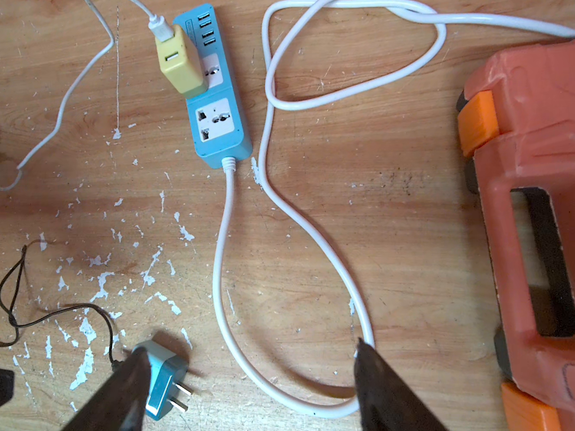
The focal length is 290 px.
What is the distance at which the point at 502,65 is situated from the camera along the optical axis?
0.21 meters

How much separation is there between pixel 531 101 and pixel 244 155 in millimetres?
215

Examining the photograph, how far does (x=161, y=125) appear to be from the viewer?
12.11 inches

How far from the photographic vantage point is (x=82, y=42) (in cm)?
34.4

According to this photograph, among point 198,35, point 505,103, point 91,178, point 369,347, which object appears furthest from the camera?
point 91,178

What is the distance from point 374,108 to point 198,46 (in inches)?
7.24

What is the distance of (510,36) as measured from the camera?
27.1 centimetres

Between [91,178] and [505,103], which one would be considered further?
[91,178]

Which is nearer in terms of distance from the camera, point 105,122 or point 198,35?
point 198,35

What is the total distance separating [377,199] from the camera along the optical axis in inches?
10.43

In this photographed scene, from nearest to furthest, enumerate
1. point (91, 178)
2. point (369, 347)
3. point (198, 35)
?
point (369, 347) < point (198, 35) < point (91, 178)

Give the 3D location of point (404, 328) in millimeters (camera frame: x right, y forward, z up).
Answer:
(89, 246, -81)

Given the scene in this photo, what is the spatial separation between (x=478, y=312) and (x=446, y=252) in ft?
0.14

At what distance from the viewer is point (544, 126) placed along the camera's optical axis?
0.665 ft

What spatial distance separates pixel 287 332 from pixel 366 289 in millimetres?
75

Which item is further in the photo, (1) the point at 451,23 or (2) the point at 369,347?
(1) the point at 451,23

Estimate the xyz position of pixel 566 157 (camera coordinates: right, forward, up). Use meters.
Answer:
(0.167, 0.196, 0.034)

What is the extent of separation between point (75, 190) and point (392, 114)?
0.35 m

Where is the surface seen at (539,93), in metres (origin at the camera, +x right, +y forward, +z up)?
(0.163, 0.207, 0.075)

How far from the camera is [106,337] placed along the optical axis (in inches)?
10.87

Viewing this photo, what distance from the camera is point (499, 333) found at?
227mm

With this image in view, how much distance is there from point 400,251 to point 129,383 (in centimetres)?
22.4

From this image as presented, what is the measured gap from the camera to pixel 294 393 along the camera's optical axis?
249 mm
